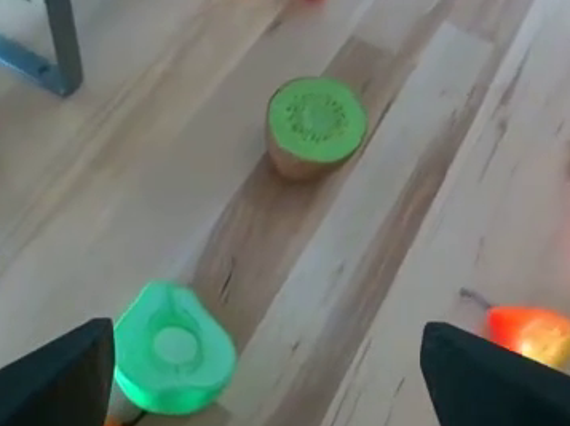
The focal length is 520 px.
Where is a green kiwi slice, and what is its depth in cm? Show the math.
Location: (316, 118)
Edges: (267, 127), (366, 127)
Apparent size = 366 - 267 = 99 px
True size ≈ 4.7 cm
Distance = focal length · true size / apparent size = 520 · 4.7 / 99 = 24.7 cm
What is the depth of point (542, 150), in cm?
28.8
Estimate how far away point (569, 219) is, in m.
0.271
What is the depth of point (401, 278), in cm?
24.8
